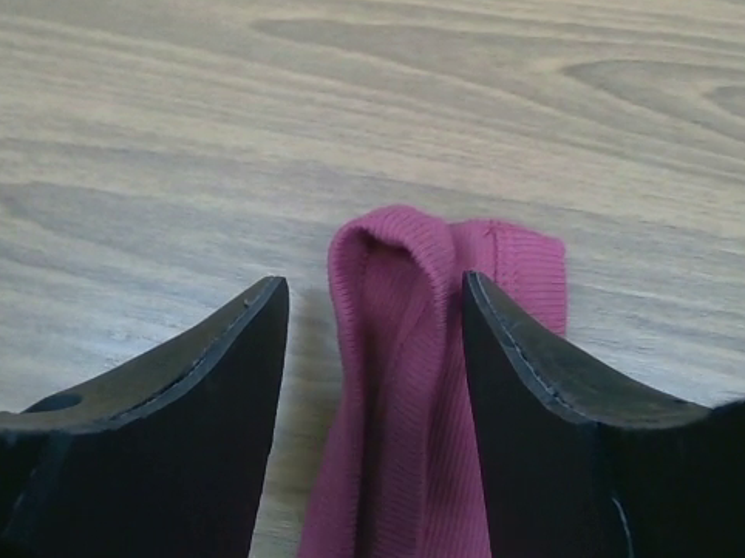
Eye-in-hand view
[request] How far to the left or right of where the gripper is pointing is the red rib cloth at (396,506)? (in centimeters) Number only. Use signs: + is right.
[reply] 0.6
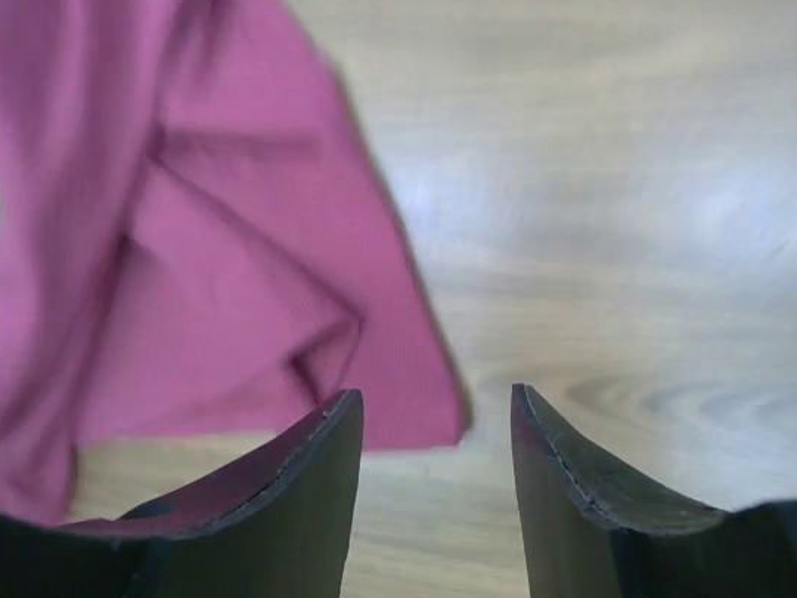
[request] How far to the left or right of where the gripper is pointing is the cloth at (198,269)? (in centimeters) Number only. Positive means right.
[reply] -11.1
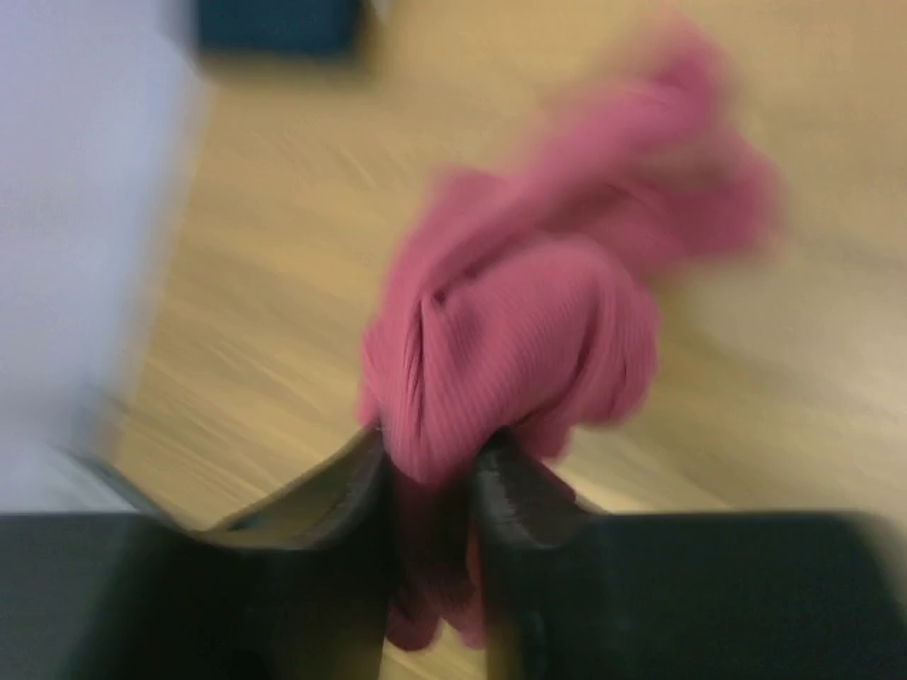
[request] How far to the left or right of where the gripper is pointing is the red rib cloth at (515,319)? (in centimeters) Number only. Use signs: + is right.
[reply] 1.8
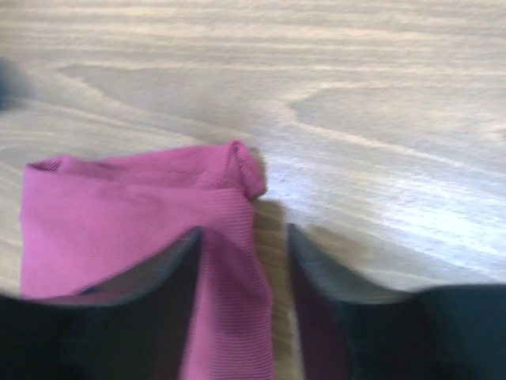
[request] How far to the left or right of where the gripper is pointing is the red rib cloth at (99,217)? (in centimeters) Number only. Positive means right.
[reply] -8.4
